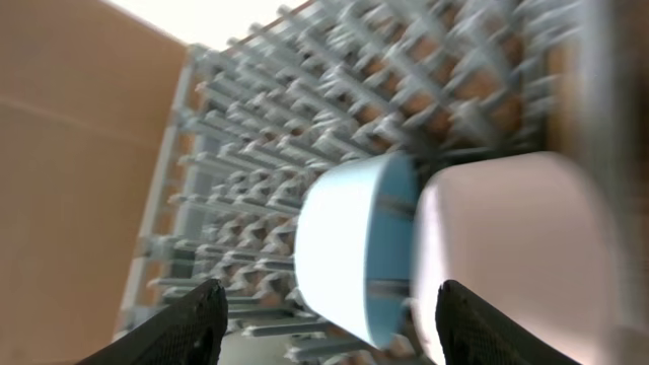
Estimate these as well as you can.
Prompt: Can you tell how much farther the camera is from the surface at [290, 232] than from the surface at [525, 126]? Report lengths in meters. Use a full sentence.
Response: Relative to the surface at [525, 126], the surface at [290, 232] is further back by 0.146 metres.

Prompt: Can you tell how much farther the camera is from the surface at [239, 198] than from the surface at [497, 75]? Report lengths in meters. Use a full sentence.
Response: Relative to the surface at [497, 75], the surface at [239, 198] is further back by 0.202 metres.

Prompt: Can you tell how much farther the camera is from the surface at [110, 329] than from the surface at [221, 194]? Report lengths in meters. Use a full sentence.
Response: Relative to the surface at [221, 194], the surface at [110, 329] is further back by 0.076 metres.

